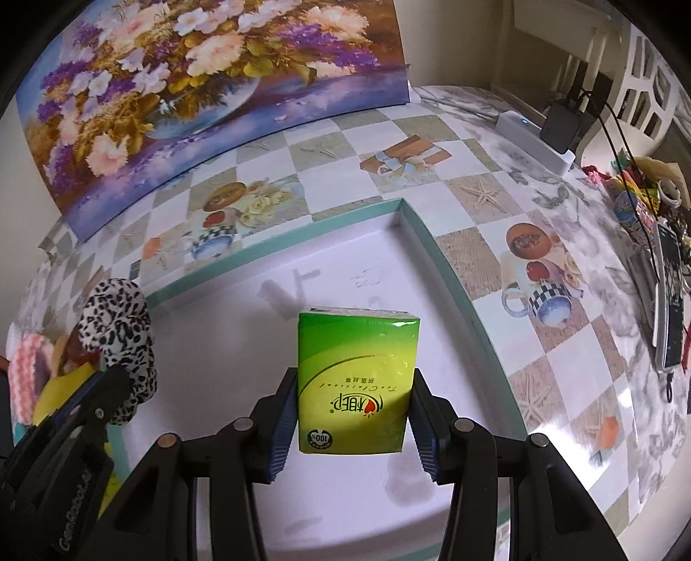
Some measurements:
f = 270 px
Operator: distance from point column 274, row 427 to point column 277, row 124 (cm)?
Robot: 35.9 centimeters
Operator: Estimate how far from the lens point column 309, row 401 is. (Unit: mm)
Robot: 100 millimeters
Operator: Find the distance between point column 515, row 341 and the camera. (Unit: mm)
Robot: 169 millimeters
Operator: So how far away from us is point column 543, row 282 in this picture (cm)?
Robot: 18.4 centimeters
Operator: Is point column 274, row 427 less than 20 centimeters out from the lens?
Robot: yes
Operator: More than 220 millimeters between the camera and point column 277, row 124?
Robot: yes
